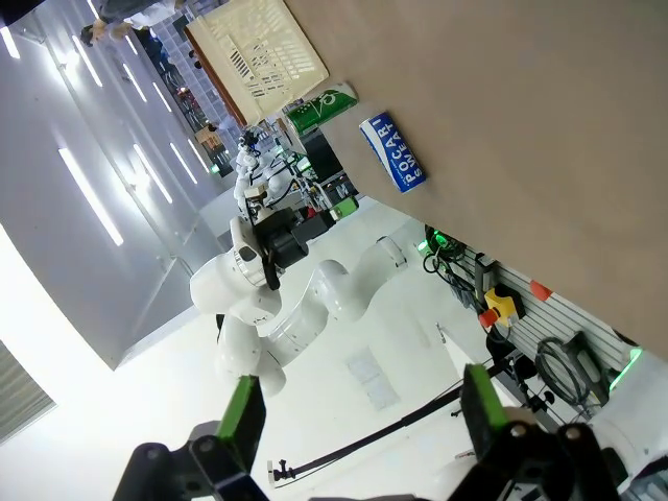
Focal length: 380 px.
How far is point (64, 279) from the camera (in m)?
1.946
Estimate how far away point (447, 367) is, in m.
2.465
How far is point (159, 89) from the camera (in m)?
6.613
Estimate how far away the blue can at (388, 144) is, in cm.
61.3
